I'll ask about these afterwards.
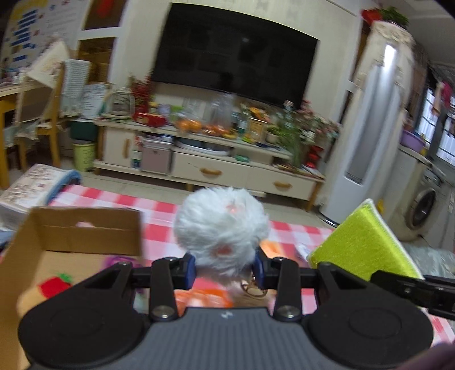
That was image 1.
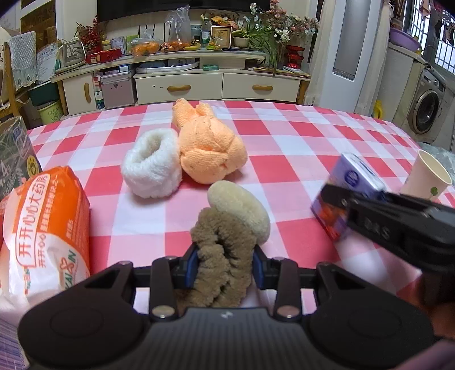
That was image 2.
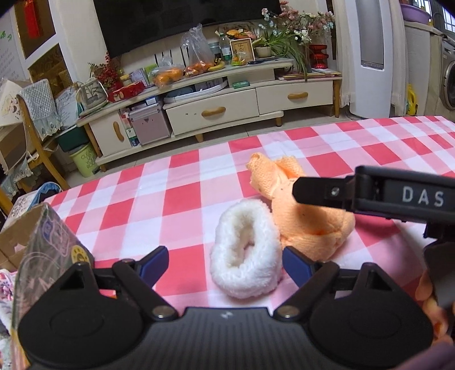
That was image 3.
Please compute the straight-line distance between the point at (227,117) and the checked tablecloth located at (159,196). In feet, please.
3.3ft
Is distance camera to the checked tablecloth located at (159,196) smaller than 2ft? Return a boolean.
true
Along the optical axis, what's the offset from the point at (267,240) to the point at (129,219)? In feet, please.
0.4ft
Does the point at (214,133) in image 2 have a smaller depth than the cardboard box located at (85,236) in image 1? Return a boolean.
true
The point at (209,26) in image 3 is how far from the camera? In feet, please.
3.3ft
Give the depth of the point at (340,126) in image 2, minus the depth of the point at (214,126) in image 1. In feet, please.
-3.0ft
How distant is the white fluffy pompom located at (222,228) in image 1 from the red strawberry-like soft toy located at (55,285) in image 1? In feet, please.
0.9ft
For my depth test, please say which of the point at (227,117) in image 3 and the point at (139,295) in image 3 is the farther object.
the point at (227,117) in image 3
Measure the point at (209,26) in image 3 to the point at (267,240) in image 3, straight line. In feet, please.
4.6ft
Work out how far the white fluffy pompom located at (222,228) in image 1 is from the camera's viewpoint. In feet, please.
0.4ft
